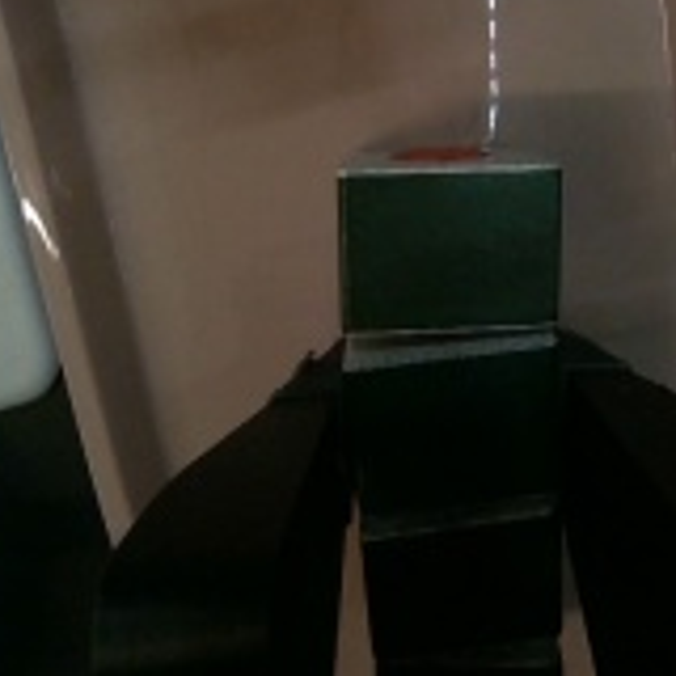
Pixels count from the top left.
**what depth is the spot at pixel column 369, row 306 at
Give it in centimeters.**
roughly 10.5 cm

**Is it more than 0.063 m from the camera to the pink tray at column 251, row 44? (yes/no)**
yes

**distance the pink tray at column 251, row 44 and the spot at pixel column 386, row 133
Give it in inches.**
roughly 1.3 in

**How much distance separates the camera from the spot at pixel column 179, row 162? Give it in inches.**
roughly 6.0 in

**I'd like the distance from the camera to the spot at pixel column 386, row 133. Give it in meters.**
roughly 0.148 m

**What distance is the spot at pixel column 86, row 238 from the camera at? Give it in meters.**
roughly 0.156 m

